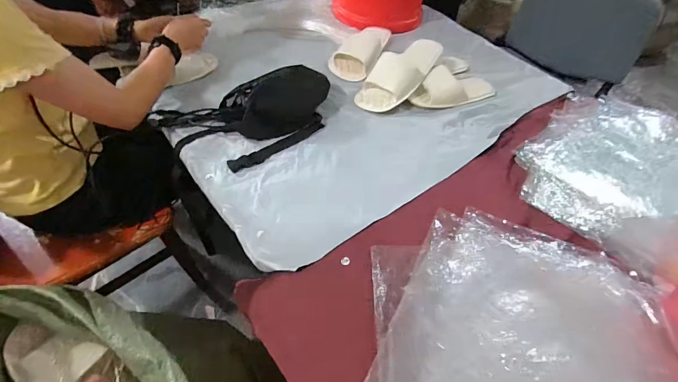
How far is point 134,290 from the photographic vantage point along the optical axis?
4.096 ft

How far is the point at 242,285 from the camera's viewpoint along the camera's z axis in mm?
542

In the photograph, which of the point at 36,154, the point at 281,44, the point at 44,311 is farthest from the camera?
the point at 281,44

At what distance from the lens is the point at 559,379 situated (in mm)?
445

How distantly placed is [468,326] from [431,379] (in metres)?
0.092

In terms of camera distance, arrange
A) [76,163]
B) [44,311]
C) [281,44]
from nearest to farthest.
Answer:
[44,311]
[76,163]
[281,44]

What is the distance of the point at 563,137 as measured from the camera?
2.558 feet

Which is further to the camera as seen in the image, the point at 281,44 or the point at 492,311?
the point at 281,44

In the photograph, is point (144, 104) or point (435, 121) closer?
point (144, 104)

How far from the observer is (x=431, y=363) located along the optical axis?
42.6 cm

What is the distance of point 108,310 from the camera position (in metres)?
0.531

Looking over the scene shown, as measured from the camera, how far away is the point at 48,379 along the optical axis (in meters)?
0.514

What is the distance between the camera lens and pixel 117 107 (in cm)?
68.1

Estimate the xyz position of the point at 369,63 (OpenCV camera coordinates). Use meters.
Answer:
(0.080, -0.334, 0.915)

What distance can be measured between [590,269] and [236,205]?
0.583m

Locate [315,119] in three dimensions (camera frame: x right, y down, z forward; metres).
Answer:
(-0.052, -0.159, 0.775)

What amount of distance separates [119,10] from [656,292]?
1.456 metres

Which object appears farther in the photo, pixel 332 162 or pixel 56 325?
pixel 332 162

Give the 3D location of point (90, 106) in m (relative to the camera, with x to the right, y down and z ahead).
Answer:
(-0.455, -0.154, 0.637)

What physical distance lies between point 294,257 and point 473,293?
27.7cm

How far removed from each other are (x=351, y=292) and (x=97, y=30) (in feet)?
2.858

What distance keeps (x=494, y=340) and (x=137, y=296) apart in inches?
47.44

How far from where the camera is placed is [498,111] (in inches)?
34.39
